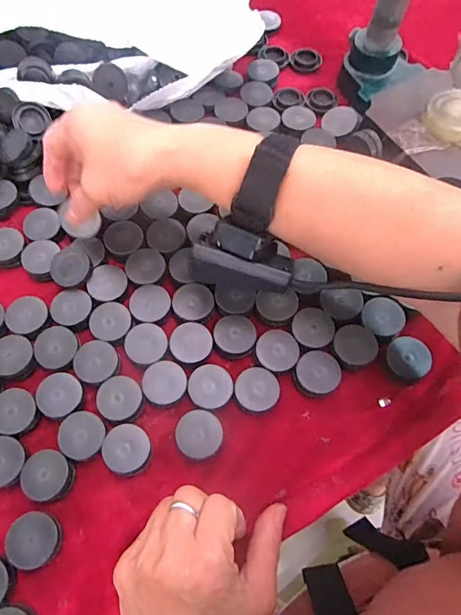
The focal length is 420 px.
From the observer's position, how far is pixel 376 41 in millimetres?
415

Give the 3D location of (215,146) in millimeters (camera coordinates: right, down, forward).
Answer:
(-10, -96, 257)

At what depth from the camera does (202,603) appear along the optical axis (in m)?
0.212

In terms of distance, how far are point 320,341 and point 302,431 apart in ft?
0.224

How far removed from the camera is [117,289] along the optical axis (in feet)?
1.099

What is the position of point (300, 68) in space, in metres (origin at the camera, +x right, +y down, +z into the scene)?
(0.074, -0.254, 0.466)

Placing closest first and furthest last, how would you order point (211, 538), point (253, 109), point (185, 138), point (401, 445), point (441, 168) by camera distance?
1. point (211, 538)
2. point (185, 138)
3. point (401, 445)
4. point (441, 168)
5. point (253, 109)

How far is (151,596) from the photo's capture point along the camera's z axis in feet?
0.732

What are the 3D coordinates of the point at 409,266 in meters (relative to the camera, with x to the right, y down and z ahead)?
(0.099, -0.023, 0.241)

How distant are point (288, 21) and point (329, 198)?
390 mm

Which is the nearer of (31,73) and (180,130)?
(180,130)

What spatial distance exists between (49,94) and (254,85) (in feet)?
0.654

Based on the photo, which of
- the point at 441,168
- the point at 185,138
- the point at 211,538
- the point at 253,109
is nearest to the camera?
the point at 211,538

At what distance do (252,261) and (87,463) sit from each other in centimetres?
18.2

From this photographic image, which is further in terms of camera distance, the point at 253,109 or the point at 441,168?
the point at 253,109

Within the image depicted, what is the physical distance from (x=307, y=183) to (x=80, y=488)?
0.815ft

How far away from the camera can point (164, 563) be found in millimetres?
220

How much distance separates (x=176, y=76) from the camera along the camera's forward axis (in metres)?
0.421

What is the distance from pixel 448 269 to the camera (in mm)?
230

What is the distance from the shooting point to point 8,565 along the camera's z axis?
0.250 meters

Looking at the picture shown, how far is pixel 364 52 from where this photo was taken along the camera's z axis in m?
0.428

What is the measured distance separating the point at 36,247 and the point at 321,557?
0.871m

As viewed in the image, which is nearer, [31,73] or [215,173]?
[215,173]
